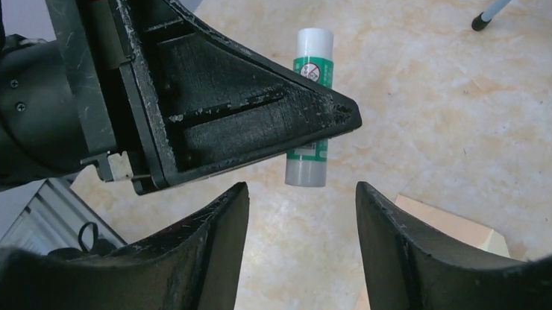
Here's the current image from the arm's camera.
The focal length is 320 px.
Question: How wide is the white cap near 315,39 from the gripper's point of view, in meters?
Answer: 0.016 meters

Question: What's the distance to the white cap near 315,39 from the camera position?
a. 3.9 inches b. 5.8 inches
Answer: b. 5.8 inches

